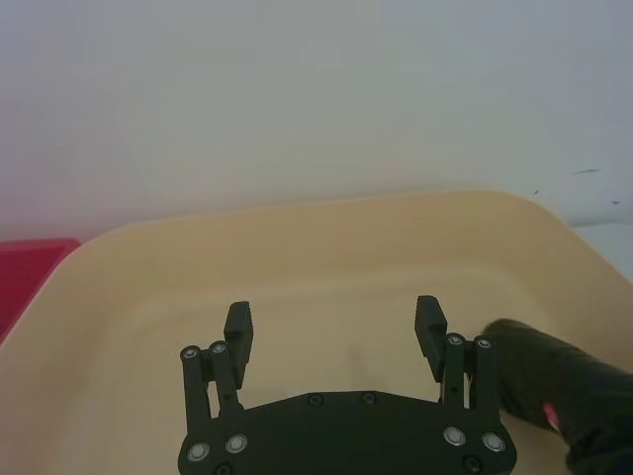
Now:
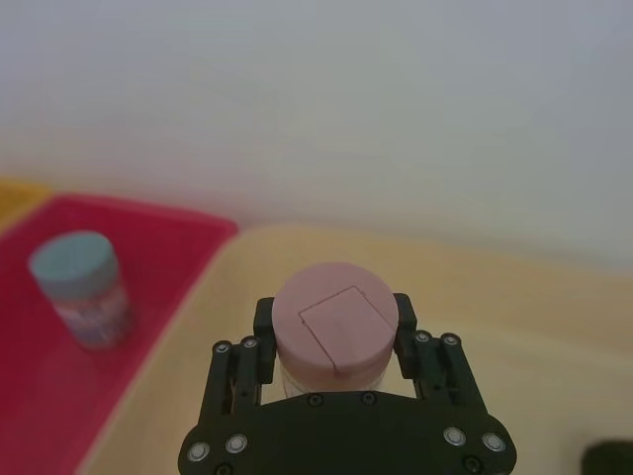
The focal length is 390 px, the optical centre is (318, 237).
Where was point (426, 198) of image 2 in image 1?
[261, 169]
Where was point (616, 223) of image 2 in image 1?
[424, 150]
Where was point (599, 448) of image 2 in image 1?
hidden
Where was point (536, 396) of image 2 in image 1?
[401, 318]
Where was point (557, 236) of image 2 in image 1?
[384, 174]
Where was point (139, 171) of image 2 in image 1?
out of view
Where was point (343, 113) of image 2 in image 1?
[153, 103]
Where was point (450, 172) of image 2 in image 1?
[273, 138]
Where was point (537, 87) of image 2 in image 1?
[314, 41]
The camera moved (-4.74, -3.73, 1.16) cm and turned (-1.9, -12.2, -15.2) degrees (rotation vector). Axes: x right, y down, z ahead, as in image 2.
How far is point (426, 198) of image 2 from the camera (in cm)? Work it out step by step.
Match in image 1: (261, 169)
Lens distortion: small
Without the rotation = (261, 169) rotated by (1.9, 12.2, 15.2) degrees = (365, 154)
Parallax in x = 365 - 426 = -61 px
Pixels from centre = 365 - 318 = 47 px
Depth = (focal length * move right - pixels from centre * move ahead) / parallax = (390 * (-4.74) - 47 * 1.16) / (-61) = (-1848.6 - 54.52) / (-61) = -1903.12 / (-61) = 31.2 cm
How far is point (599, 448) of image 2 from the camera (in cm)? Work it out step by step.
Match in image 1: hidden, so can't triangulate
Depth: about 25.3 cm
